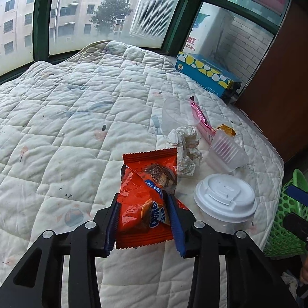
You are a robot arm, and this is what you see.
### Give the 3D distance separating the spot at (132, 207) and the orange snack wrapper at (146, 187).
0.8 in

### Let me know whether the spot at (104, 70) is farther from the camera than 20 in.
no

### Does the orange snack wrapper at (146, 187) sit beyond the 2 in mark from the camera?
yes

